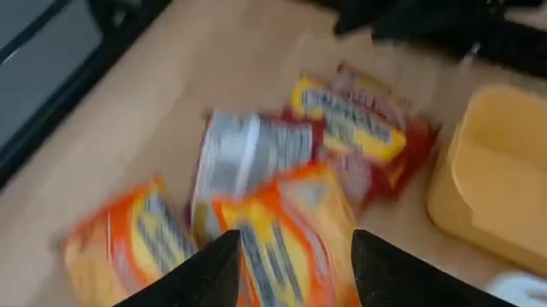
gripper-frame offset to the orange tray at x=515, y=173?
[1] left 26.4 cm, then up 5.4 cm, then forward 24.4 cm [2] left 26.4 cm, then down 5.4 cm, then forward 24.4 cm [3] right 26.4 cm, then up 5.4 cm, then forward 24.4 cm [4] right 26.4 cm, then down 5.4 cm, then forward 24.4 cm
[4] right 26.4 cm, then down 5.4 cm, then forward 24.4 cm
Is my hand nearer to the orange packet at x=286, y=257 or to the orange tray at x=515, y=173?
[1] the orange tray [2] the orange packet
[2] the orange packet
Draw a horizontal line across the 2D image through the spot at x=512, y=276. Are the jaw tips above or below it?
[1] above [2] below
[1] above
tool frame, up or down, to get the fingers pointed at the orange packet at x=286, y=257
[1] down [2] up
[1] down
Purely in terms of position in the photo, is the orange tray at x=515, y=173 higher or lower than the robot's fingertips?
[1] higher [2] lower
[1] higher
